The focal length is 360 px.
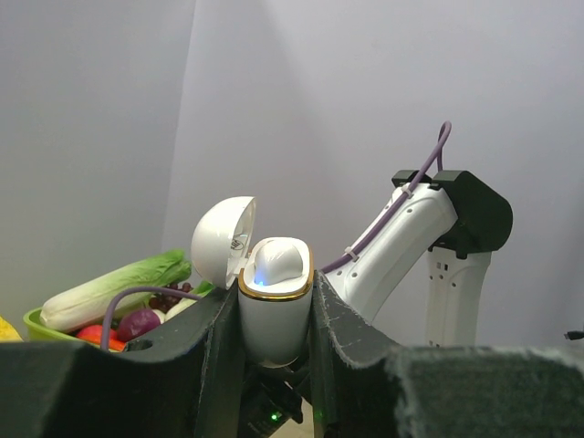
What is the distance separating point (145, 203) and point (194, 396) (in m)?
0.963

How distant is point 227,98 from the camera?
94.1 cm

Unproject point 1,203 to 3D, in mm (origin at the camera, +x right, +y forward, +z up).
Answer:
(-528, 626, 32)

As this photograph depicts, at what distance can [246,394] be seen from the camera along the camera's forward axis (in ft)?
1.013

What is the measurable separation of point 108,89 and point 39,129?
0.588ft

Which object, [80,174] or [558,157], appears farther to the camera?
[80,174]

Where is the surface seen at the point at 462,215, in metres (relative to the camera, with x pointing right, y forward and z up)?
(0.180, 0.388, 0.007)

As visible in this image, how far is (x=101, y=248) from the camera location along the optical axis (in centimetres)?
83.2

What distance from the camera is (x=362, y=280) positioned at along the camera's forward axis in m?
0.351

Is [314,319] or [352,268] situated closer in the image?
[314,319]

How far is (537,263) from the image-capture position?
690mm

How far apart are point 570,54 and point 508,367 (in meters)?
0.864

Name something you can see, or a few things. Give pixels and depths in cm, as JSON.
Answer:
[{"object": "case", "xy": [274, 310], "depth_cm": 10.0}, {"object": "white bud", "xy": [278, 260], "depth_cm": 10.9}]

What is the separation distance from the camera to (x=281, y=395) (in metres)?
0.318

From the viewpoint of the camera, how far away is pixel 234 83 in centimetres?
93.2

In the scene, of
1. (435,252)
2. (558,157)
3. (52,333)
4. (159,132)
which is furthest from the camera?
(159,132)

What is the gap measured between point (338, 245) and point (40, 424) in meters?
0.815

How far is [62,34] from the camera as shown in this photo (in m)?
0.676
